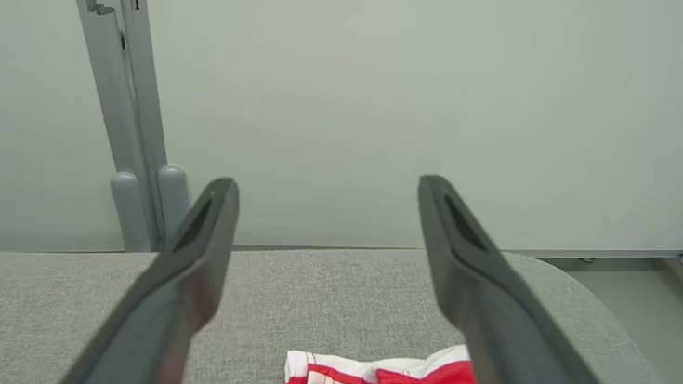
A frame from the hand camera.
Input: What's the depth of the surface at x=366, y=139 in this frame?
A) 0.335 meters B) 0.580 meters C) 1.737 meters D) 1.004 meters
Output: B) 0.580 meters
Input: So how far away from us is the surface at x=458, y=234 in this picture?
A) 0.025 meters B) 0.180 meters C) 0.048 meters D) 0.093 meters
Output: D) 0.093 meters
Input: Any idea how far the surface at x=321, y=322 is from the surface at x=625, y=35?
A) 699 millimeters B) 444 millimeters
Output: B) 444 millimeters
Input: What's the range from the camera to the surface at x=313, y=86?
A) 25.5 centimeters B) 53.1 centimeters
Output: B) 53.1 centimeters
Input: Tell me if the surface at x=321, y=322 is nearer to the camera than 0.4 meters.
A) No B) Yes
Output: B) Yes
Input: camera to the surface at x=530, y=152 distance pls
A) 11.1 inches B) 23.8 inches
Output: B) 23.8 inches
